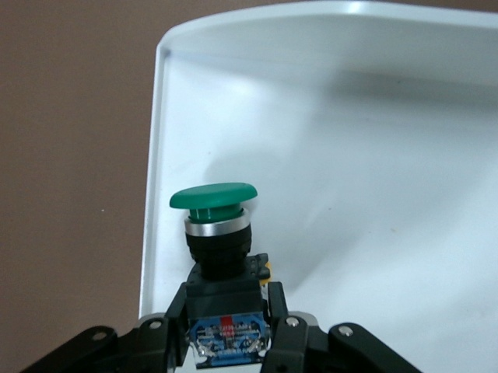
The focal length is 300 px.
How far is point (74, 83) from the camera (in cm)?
23.4
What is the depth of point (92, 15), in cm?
22.9
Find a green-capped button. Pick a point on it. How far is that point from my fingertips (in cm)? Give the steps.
Where the fingertips would meet: at (231, 297), depth ≈ 16.4 cm
Green-capped button: at (213, 202), depth ≈ 14.1 cm
Ahead = object depth - fingertip depth = 14.1 - 16.4 = -2.3 cm
Right of the fingertips ≈ -0.7 cm
Down from the fingertips ≈ -5.3 cm
Total distance = √(ahead² + right² + down²) = √((-2.3)² + (-0.7)² + (-5.3)²) = 5.8 cm
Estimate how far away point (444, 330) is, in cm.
21.3
